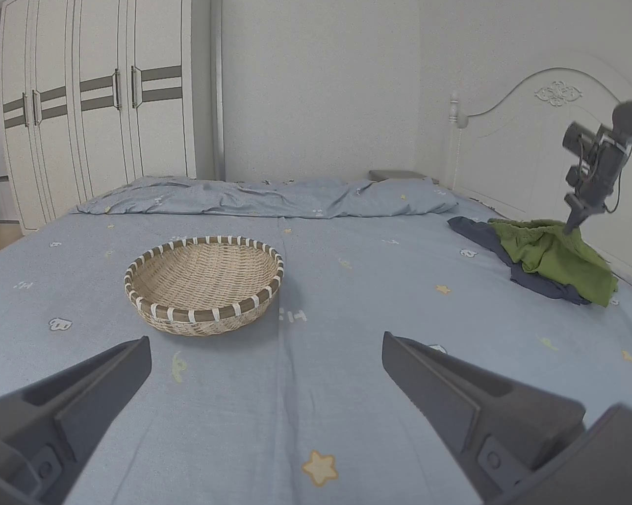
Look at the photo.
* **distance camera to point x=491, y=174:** 45.5 in
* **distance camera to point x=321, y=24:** 55.3 in
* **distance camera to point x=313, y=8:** 52.4 in
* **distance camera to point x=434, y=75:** 58.9 in
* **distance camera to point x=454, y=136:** 54.1 in
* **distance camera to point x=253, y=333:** 15.1 in
